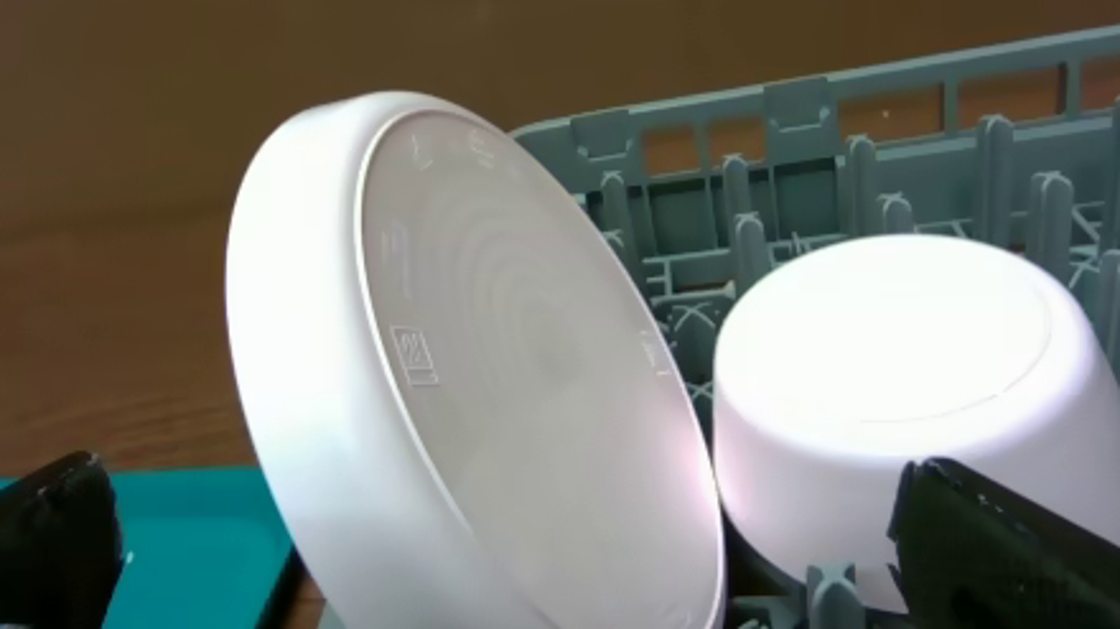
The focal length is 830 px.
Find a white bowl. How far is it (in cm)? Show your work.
Location: (907, 350)
Opposite edges: (719, 474), (1101, 354)
Span in the image = sqrt((1101 - 719)**2 + (474 - 354)**2) = 400 px
True span ~ 10.3 cm
Depth = focal length * true span / span in the image = 830 * 10.3 / 400 = 21.4 cm
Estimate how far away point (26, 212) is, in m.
0.76
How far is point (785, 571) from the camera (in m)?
0.23
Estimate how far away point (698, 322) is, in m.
0.36
